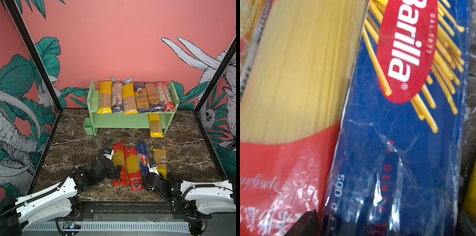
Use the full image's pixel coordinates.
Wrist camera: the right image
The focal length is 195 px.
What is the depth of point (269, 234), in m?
0.095
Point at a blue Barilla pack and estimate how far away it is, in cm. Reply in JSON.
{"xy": [400, 125], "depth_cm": 9.4}
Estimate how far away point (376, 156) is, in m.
0.091
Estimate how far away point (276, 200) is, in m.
0.099
